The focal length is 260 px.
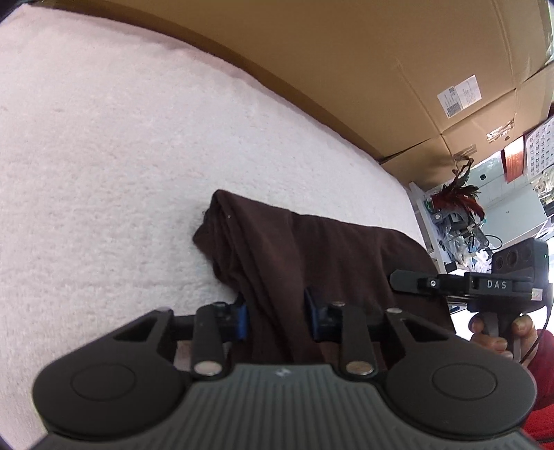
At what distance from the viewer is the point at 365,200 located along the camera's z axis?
34.9cm

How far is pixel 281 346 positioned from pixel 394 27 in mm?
351

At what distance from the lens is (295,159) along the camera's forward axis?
26.9cm

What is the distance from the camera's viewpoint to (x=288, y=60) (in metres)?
0.275

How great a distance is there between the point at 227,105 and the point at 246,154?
0.062 meters

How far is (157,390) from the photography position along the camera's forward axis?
0.160ft

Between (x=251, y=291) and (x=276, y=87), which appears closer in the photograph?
(x=251, y=291)

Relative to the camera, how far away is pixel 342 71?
0.962ft

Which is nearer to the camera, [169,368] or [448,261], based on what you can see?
[169,368]

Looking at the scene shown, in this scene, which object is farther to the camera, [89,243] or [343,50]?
[343,50]

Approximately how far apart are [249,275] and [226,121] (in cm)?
15.6

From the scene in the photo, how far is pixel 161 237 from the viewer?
137 millimetres

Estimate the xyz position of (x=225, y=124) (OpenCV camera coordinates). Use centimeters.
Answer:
(-5.4, -9.9, 21.5)

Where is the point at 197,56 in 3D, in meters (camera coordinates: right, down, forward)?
(-0.099, -0.197, 0.226)

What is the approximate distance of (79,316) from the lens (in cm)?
8.8

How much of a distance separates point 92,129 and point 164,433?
17.2 centimetres

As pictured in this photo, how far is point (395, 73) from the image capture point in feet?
0.951

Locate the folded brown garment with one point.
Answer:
(311, 249)
